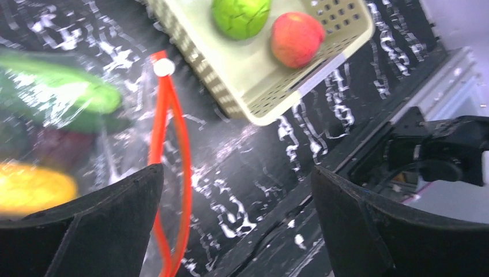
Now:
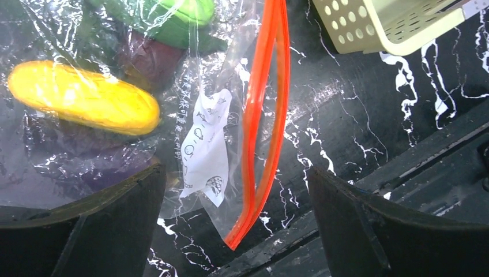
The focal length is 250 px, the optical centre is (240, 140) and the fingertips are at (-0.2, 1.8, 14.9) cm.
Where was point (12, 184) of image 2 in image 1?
out of view
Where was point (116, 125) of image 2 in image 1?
[34, 208]
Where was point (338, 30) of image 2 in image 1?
[223, 104]
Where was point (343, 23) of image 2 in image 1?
[225, 101]
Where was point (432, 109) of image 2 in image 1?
[309, 150]
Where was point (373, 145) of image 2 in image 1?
[272, 184]
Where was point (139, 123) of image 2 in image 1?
[56, 203]
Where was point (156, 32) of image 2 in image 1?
[68, 125]
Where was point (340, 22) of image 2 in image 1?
[223, 100]
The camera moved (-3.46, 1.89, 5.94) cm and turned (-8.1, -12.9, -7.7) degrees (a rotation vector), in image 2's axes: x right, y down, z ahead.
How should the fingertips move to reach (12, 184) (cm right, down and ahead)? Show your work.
In image 1: out of view, so can't triangulate
Estimated depth: about 17.6 cm
Right of the camera: about -16.3 cm
Down from the camera: about 3.1 cm
From the fingertips = (right, down, depth) - fingertips = (-16.3, 3.1, 17.6) - (-0.2, 1.8, 14.9) = (-16.1, 1.3, 2.7) cm
Between the fingers? no
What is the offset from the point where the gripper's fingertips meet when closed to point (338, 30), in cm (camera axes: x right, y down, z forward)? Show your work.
In image 1: (223, 104)
Lens distortion: small
With the camera's turn undone = (223, 104) rotated by (8.1, 12.9, 7.7) degrees = (288, 68)
Parallax in x = 288 - 338 = -50 px
Pixels from centre = 288 - 240 = 48 px
Depth = (focal length * move right - pixels from centre * move ahead) / parallax = (250 * (-3.46) - 48 * 5.94) / (-50) = (-865 - 285.12) / (-50) = -1150.12 / (-50) = 23.0 cm
Right of the camera: about 9.2 cm
Down from the camera: about -10.3 cm
From the fingertips = (right, down, depth) - fingertips = (9.2, -10.3, 23.0) - (-0.2, 1.8, 14.9) = (9.4, -12.1, 8.1) cm
Between the fingers? no
